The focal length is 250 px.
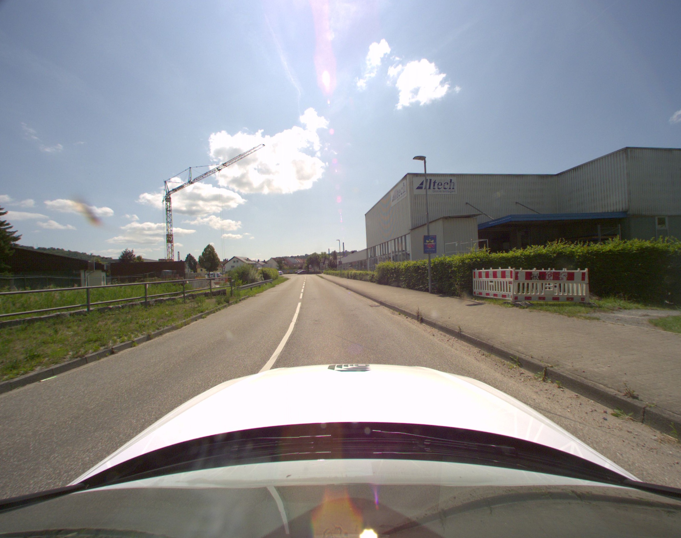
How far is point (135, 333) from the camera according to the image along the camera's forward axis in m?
6.53

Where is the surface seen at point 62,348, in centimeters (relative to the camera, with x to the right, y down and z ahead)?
(-530, 150, 478)

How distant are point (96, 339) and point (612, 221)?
3040 cm

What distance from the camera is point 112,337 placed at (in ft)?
19.6

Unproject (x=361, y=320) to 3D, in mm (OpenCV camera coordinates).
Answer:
(484, 1567, 7616)

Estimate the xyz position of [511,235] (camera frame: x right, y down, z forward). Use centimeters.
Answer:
(1556, -297, 2387)

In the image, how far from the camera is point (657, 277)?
9.33 m

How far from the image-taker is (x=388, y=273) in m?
19.1

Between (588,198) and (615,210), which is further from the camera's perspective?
(588,198)

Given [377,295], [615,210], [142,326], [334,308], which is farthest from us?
[615,210]

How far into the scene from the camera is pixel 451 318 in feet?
21.8

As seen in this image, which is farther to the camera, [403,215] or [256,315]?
[403,215]

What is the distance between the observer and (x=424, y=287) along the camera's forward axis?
1332cm

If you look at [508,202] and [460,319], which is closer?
[460,319]

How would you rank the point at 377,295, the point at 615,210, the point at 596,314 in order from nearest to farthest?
the point at 596,314 → the point at 377,295 → the point at 615,210

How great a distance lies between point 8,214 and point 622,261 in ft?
192

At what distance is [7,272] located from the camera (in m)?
31.3

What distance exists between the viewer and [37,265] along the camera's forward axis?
3362 centimetres

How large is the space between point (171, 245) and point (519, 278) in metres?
90.7

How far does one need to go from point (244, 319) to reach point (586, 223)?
91.8ft

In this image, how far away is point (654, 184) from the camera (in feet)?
62.4

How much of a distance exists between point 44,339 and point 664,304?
1799 centimetres

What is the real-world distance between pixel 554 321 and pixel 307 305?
8.55 meters
